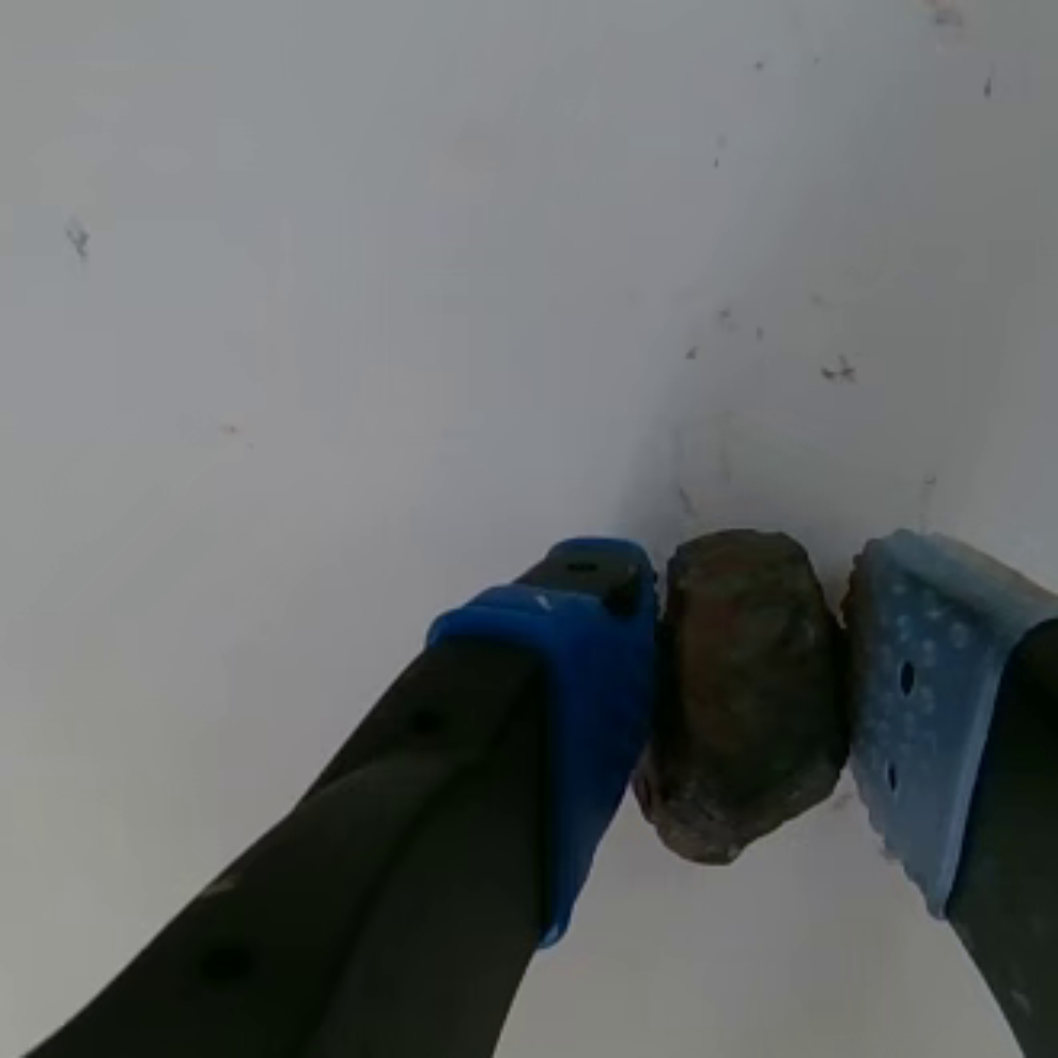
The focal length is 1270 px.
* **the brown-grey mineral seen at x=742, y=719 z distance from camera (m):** 0.119
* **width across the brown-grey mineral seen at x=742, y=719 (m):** 0.019
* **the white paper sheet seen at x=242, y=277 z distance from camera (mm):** 111
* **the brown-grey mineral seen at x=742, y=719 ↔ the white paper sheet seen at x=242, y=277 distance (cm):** 6.0
